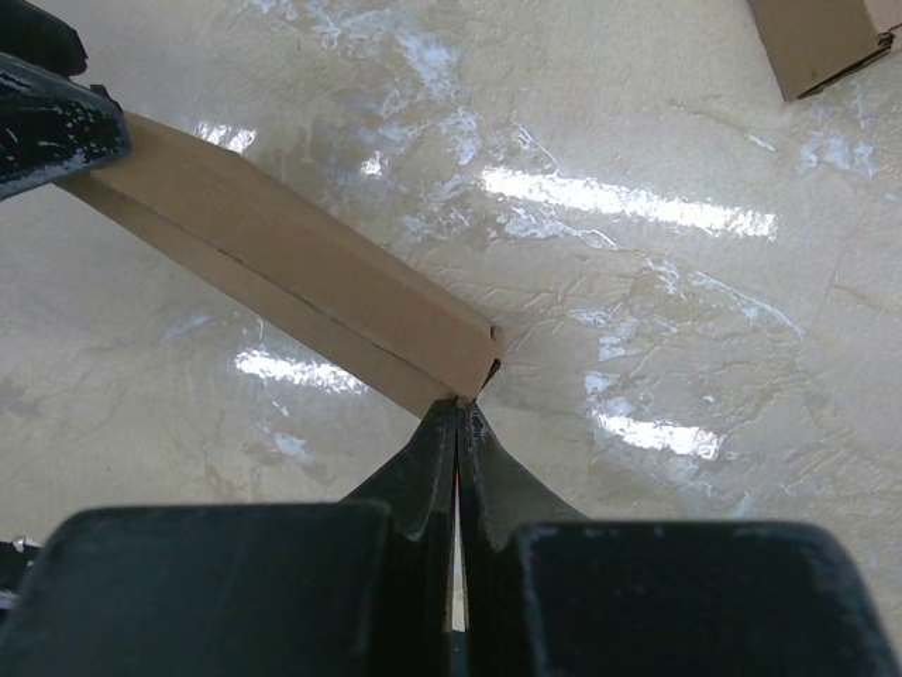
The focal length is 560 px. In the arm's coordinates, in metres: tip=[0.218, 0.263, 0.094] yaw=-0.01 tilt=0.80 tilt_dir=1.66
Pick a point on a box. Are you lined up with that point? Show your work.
Box: at (819, 41)
Where the gripper would land if it went straight down: (480, 374)
Offset right in the image ≈ 0.113 m
Offset up in the image ≈ 0.115 m
Image right, in the arm's axes = (cos(yaw), sin(yaw)) = (cos(-0.01), sin(-0.01)) = (1.000, -0.010)
Image up, in the arm's axes = (-sin(yaw), cos(yaw)) = (0.010, 1.000)
Move = offset right · image right + offset up · image up = 0.113 · (1.000, -0.010) + 0.115 · (0.010, 1.000) = (0.114, 0.114) m
Target = tip + move = (0.218, 0.263) + (0.114, 0.114) = (0.332, 0.377) m
Length of the move = √(0.114² + 0.114²) = 0.161 m
Lined up (within 0.02 m)? 0.161 ≥ 0.02, so no
